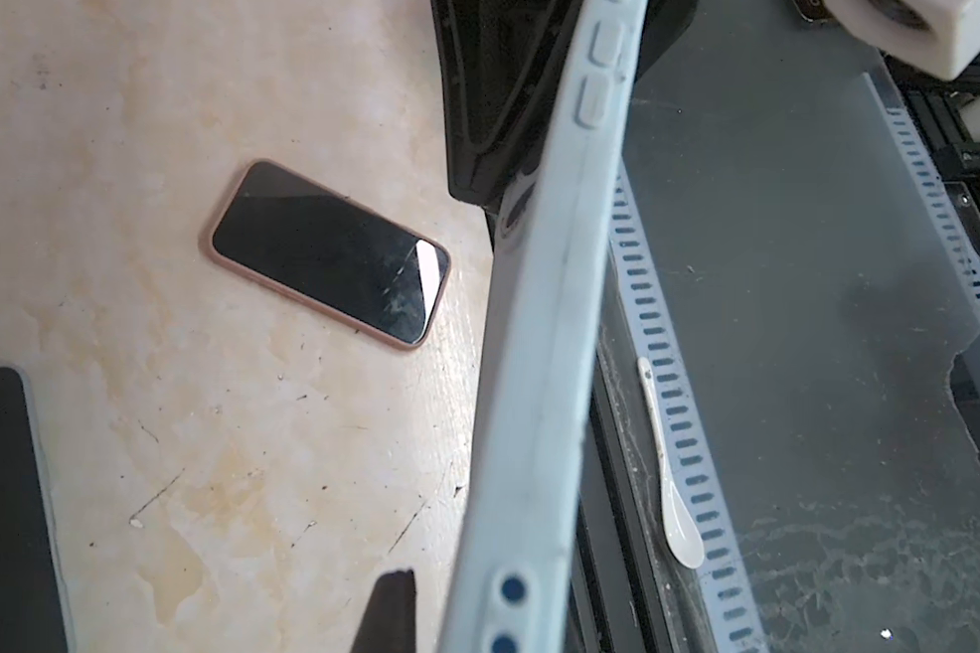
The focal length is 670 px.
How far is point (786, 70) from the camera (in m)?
0.67
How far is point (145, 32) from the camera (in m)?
0.47
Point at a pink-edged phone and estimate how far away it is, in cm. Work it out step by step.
Position in the image: (312, 245)
Edges: (226, 203), (436, 305)
Apparent size = √((436 - 226)² + (305 - 203)²) = 233 px
Actual size ≈ 15.0 cm
Distance = focal length × actual size / apparent size = 670 × 15.0 / 233 = 43.1 cm
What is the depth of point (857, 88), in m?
0.69
